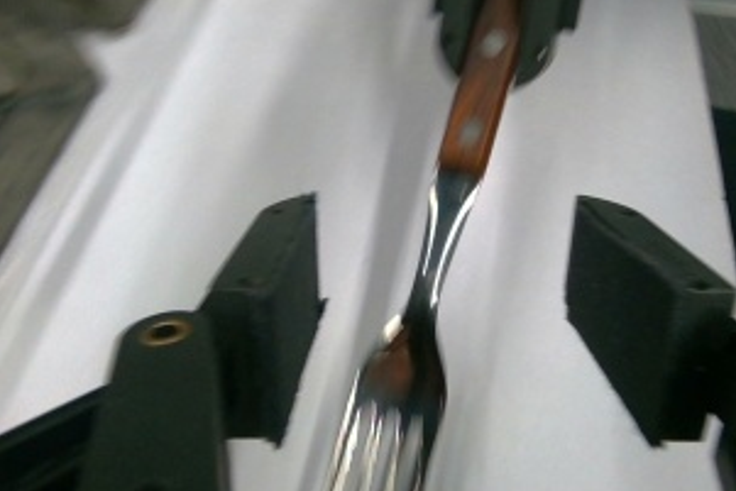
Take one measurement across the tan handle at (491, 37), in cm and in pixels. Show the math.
Real span: about 1.2 cm
Endpoints: (474, 33), (517, 45)
Span in the image = sqrt((517 - 474)^2 + (45 - 33)^2) = 45 px
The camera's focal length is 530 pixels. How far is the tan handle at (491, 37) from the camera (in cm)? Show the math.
Distance from the camera = focal length * real span / span in the image = 530 * 1.2 / 45 = 14.1 cm
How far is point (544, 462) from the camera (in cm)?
15.8
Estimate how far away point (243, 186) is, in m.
0.209
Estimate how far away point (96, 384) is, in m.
0.172
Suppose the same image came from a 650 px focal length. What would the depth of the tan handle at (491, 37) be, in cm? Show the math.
Distance from the camera = focal length * real span / span in the image = 650 * 1.2 / 45 = 17.3 cm
